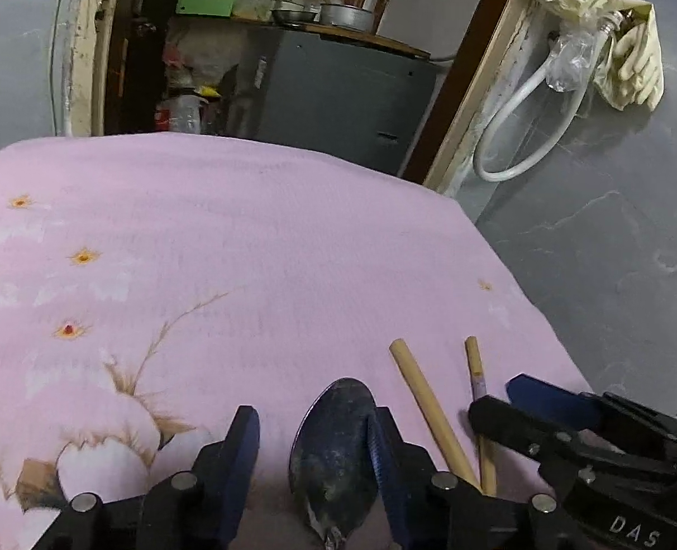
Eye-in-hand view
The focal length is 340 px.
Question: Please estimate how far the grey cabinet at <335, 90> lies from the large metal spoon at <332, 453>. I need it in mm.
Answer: Around 927 mm.

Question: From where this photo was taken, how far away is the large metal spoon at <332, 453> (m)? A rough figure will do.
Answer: Around 0.09 m.

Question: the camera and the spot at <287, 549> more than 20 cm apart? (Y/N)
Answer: N.

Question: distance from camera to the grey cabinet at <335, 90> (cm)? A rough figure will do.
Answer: Around 83 cm.

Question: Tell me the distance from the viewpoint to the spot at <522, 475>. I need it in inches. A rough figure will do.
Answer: Around 5 in.

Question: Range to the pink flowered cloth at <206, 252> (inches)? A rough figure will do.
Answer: Around 7 in.

